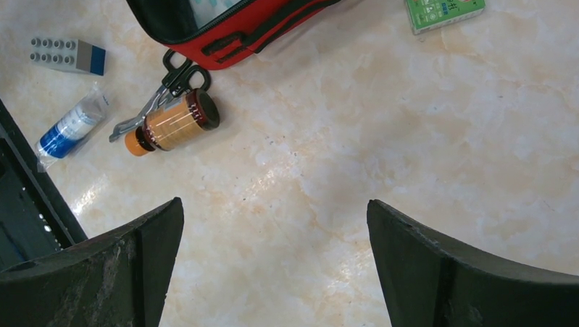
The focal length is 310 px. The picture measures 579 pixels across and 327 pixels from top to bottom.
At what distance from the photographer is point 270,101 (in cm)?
32.8

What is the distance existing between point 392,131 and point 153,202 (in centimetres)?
27.6

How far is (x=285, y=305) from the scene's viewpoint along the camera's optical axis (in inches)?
13.19

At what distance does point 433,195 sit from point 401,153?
0.050 metres

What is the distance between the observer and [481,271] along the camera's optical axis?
70 mm

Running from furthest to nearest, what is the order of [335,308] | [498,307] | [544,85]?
[335,308]
[544,85]
[498,307]

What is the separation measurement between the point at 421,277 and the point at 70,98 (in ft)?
1.451

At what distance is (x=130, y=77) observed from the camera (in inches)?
14.29

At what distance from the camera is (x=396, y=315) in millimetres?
113

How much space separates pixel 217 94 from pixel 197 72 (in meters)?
0.034

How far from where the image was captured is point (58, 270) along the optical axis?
6.7cm

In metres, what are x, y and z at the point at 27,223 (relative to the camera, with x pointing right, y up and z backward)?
(-0.347, -0.079, -0.402)

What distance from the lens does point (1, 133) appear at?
1.359 feet

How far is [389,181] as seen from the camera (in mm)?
306

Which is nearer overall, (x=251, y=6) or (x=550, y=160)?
(x=251, y=6)

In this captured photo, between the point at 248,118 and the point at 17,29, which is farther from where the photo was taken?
the point at 17,29

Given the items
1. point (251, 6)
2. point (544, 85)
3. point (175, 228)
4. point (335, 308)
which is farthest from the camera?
point (335, 308)

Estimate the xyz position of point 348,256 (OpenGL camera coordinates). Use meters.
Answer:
(0.059, -0.094, -0.319)

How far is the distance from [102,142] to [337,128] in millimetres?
283

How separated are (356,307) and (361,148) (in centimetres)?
16.1

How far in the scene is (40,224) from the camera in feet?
1.311

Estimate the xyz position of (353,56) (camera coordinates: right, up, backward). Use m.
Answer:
(0.063, 0.105, -0.308)

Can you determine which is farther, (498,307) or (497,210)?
(497,210)
